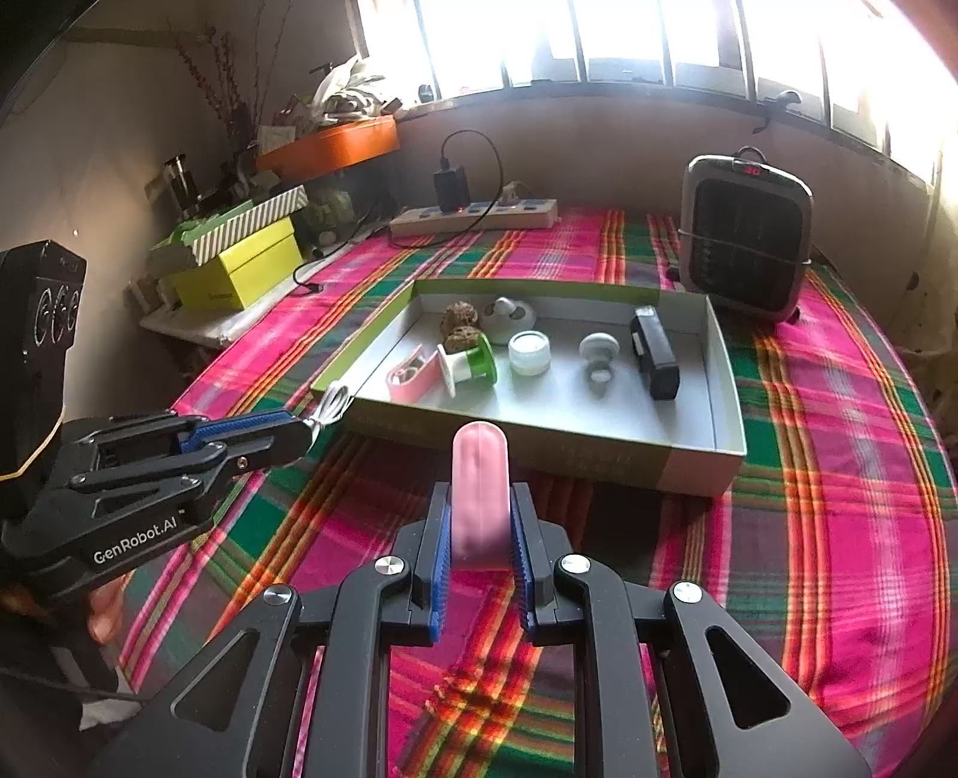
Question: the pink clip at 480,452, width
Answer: To fit around the pink clip at 480,452, the fingers should spread 17 millimeters.

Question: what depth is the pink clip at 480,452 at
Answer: The pink clip at 480,452 has a depth from the camera of 114 millimeters.

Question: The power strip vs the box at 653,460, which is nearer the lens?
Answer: From the camera's viewpoint, the closer of the power strip and the box at 653,460 is the box.

